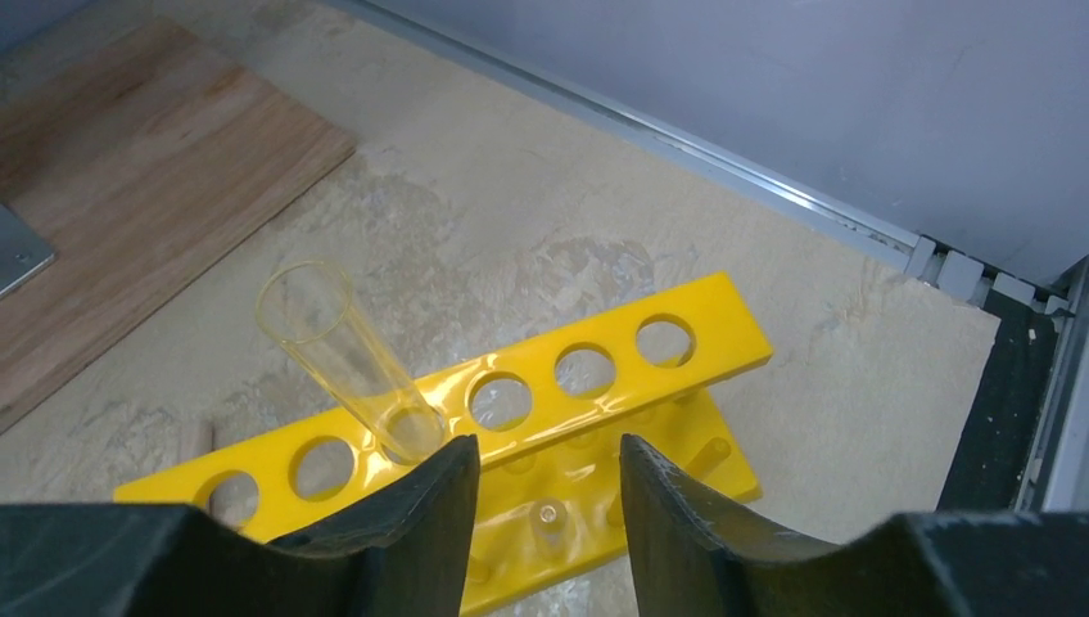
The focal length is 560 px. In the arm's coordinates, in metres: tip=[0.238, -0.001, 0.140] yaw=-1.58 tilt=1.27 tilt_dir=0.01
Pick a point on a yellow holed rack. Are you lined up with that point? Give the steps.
Yellow holed rack: pixel (550, 519)
Spot straight below the gripper: (566, 531)
Error right in the picture ~ -0.007 m
Error up in the picture ~ 0.005 m
Picture right, in the arm's axes = (cos(yaw), sin(yaw)) = (cos(-1.58), sin(-1.58)) = (-0.009, -1.000)
Picture up, in the arm's axes = (-sin(yaw), cos(yaw)) = (1.000, -0.009)
Move = error right * picture right + error up * picture up = -0.007 * (-0.009, -1.000) + 0.005 * (1.000, -0.009) = (0.005, 0.007) m
Goal = tip + move = (0.238, -0.001) + (0.005, 0.007) = (0.243, 0.006) m
Distance to move = sqrt(0.005**2 + 0.007**2) = 0.009 m
Lined up (within 0.02 m)? 0.009 < 0.02, so yes
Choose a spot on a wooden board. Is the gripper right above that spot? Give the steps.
Wooden board: pixel (161, 151)
Spot straight below the gripper: (566, 531)
Error right in the picture ~ -0.260 m
Error up in the picture ~ 0.237 m
Picture right, in the arm's axes = (cos(yaw), sin(yaw)) = (cos(-1.58), sin(-1.58)) = (-0.009, -1.000)
Picture up, in the arm's axes = (-sin(yaw), cos(yaw)) = (1.000, -0.009)
Move = error right * picture right + error up * picture up = -0.260 * (-0.009, -1.000) + 0.237 * (1.000, -0.009) = (0.239, 0.258) m
Goal = tip + move = (0.238, -0.001) + (0.239, 0.258) = (0.477, 0.257) m
Distance to move = sqrt(0.239**2 + 0.258**2) = 0.352 m
Lined up (within 0.02 m)? 0.352 >= 0.02, so no
